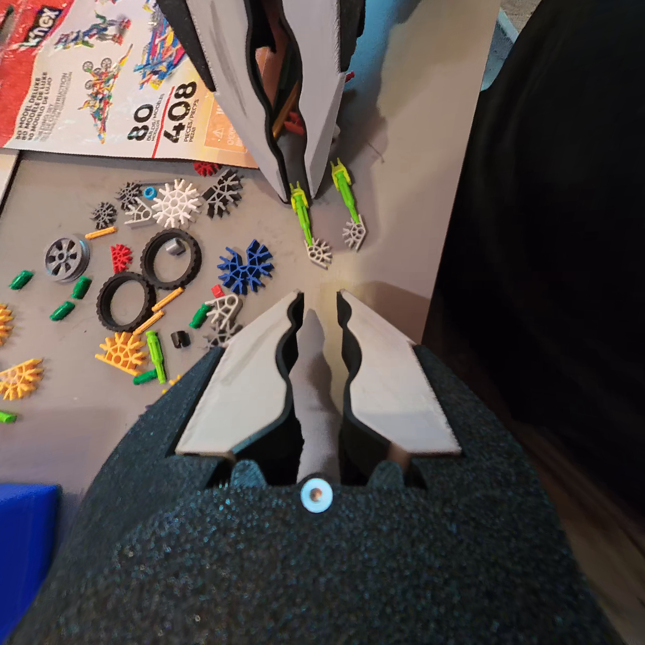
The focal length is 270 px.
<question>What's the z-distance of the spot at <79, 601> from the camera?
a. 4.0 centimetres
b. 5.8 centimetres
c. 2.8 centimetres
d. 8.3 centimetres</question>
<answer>a. 4.0 centimetres</answer>
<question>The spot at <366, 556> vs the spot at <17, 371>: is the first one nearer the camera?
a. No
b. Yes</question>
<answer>b. Yes</answer>
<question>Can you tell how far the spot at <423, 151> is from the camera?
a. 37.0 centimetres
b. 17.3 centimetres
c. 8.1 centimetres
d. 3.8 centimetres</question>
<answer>b. 17.3 centimetres</answer>
